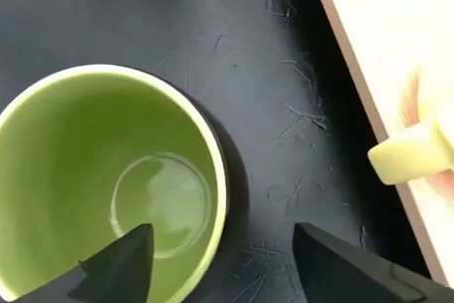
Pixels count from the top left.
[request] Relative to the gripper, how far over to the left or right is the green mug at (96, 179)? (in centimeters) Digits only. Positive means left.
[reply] 5.9
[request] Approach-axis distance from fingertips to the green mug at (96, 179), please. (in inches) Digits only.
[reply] 2.2
